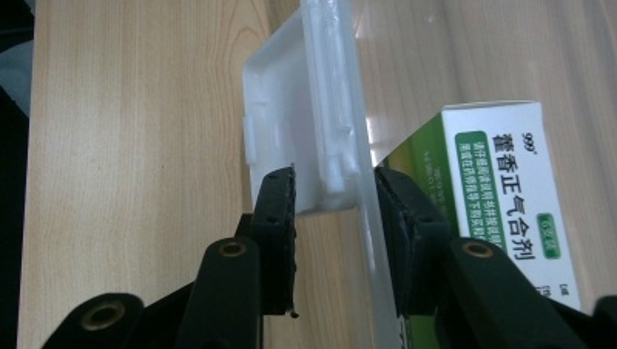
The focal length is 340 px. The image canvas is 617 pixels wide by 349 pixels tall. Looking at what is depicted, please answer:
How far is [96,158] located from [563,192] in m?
0.261

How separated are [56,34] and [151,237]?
13.7 centimetres

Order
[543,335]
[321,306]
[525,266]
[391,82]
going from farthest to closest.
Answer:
[391,82], [321,306], [525,266], [543,335]

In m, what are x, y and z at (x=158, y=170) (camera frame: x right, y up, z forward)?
(-0.083, 0.002, 0.184)

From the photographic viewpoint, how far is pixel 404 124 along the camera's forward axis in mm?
192

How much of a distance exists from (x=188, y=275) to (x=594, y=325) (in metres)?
0.163

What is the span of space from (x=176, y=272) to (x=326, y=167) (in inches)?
5.10

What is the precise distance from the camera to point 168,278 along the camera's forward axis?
17.3 cm

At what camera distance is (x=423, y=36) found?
0.203 meters

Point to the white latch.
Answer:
(303, 144)

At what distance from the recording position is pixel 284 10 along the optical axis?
0.205m

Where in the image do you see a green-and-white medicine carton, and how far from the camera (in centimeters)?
[502,198], 8.9 centimeters

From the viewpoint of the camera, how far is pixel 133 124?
18.9 cm

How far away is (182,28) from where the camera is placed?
20.1 centimetres

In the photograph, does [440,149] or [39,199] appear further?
[39,199]

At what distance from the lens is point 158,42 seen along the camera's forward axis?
19.9 cm

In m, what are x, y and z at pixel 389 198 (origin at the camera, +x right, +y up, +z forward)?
(0.020, -0.006, 0.083)

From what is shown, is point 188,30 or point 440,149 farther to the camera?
point 188,30

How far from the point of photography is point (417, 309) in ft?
0.252
